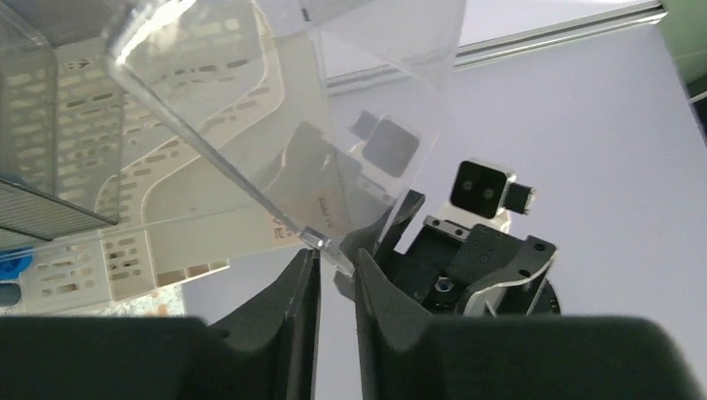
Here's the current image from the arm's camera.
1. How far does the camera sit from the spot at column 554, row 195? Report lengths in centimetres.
75.1 centimeters
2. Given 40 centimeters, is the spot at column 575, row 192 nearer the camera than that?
no
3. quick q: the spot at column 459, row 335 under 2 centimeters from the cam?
no
